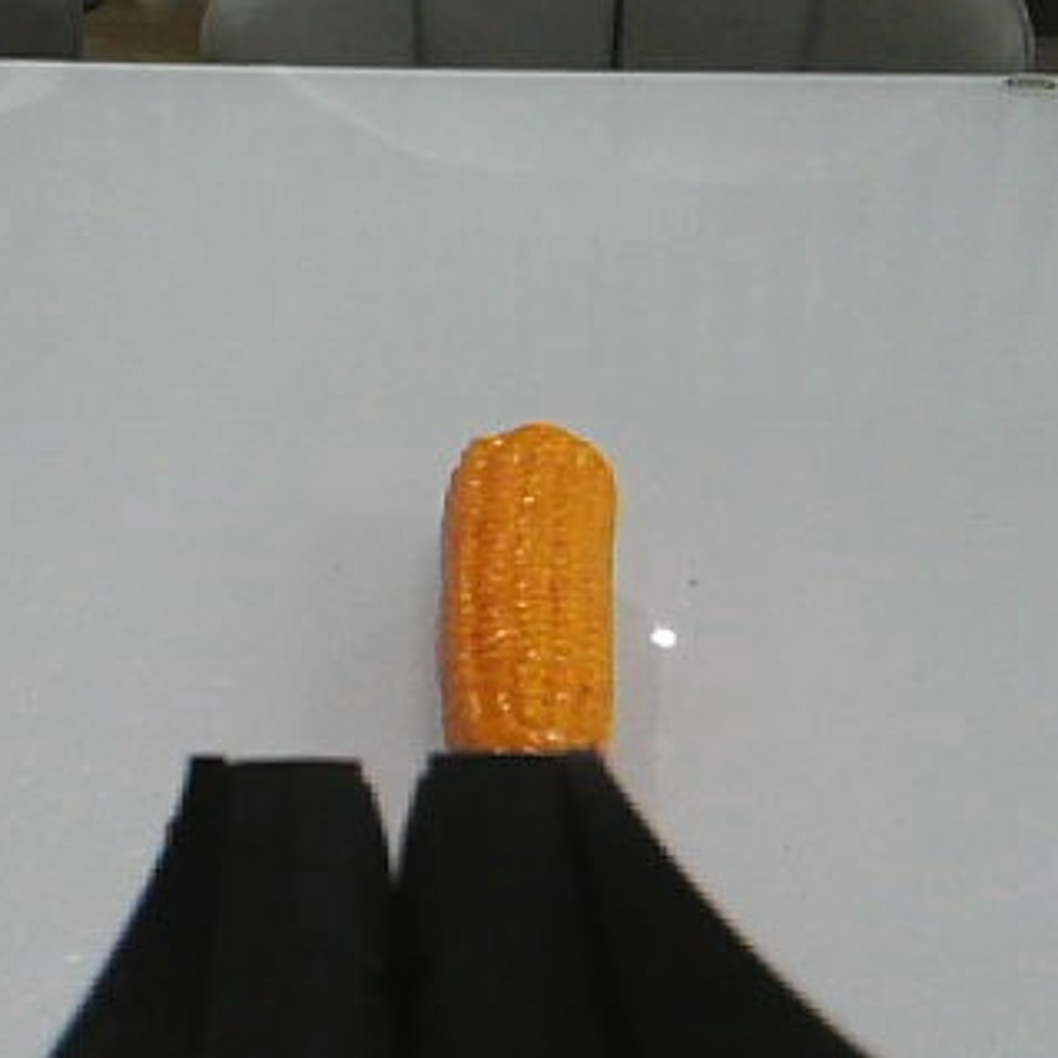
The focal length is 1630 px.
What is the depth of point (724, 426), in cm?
52.3
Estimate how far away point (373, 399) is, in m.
0.545
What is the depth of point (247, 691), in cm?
40.7
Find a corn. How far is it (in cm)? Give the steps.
Pixel: (532, 492)
Edges: (446, 587), (612, 590)
Size in pixels = √((612 − 446)² + (590 − 587)²) = 166 px
Real size ≈ 3.9 cm
Depth = focal length × real size / size in pixels = 1630 × 3.9 / 166 = 38.3 cm
